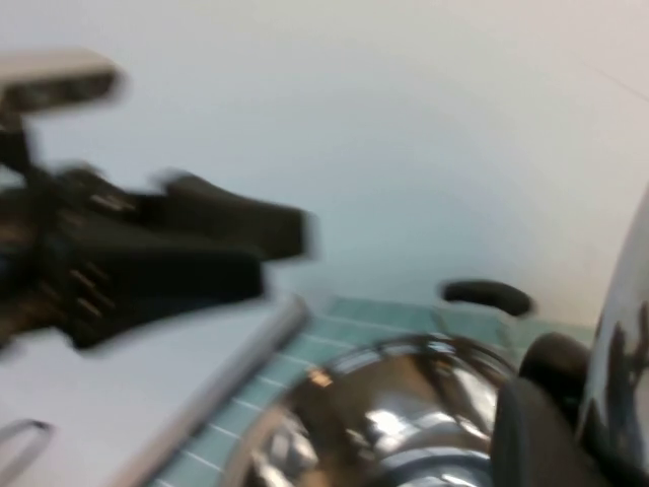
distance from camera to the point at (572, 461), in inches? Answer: 3.4 inches
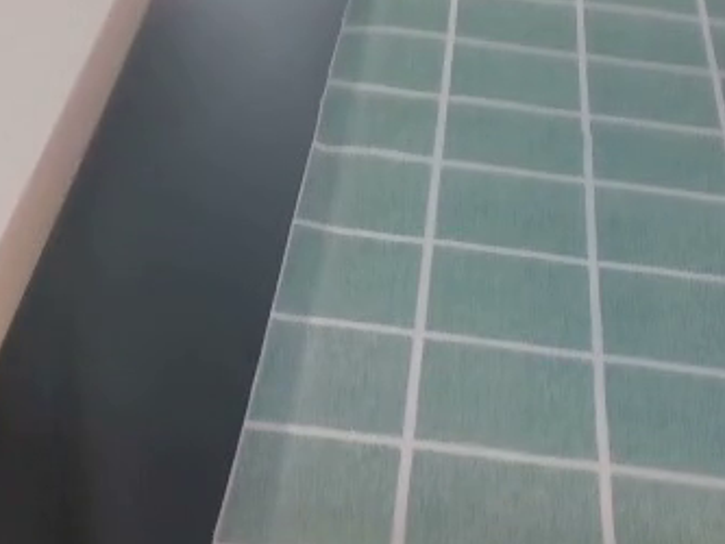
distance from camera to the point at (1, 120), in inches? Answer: 16.3 inches
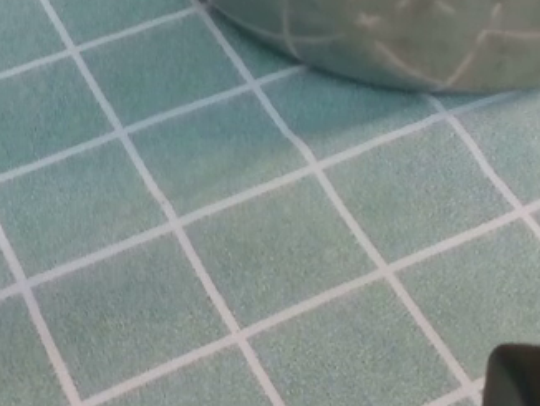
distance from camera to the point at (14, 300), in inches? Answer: 10.9 inches
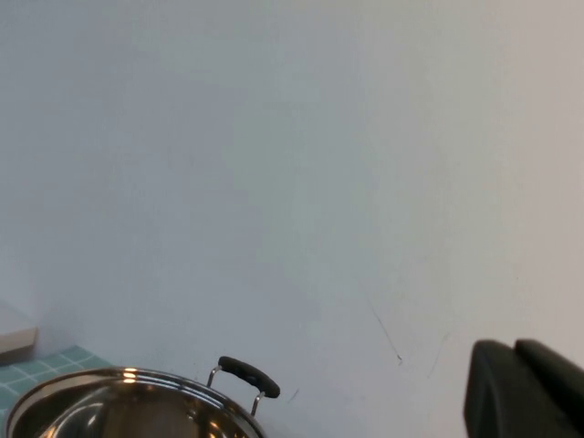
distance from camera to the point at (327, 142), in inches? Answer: 25.8 inches
